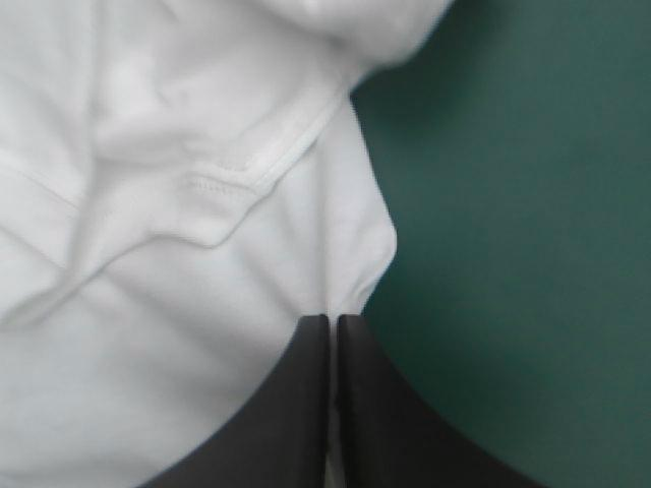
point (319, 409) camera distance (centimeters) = 8
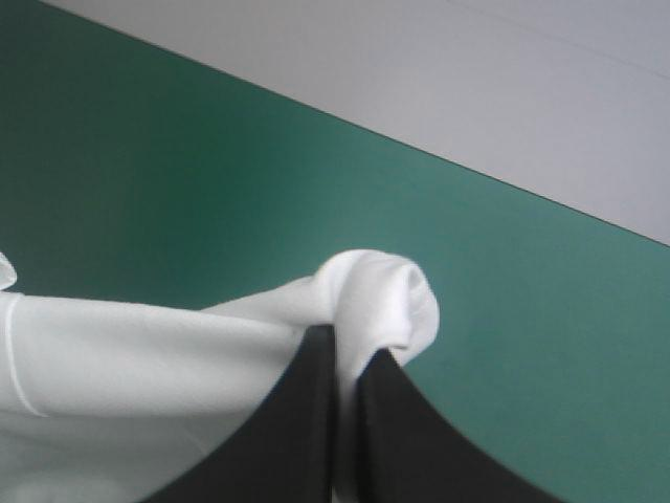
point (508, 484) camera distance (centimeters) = 6
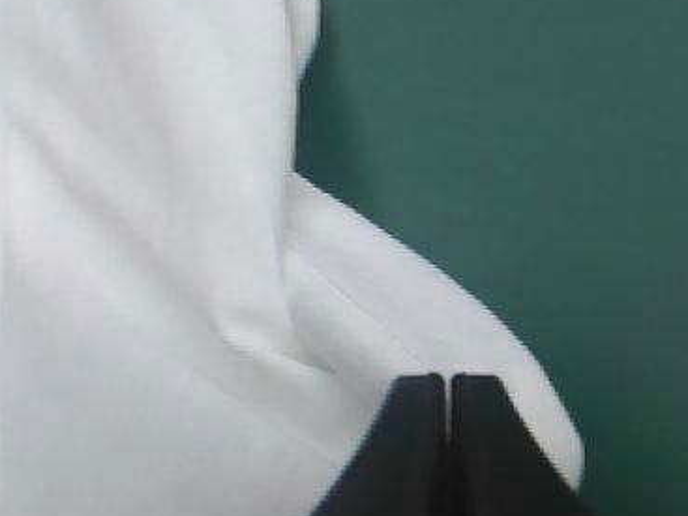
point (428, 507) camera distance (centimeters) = 9
